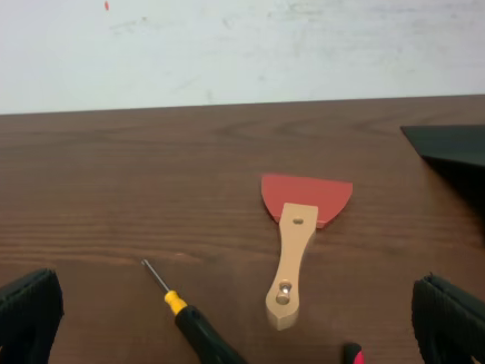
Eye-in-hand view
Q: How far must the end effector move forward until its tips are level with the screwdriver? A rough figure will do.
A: 9 cm
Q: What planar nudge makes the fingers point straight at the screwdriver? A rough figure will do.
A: Left: 3 cm, down: 14 cm
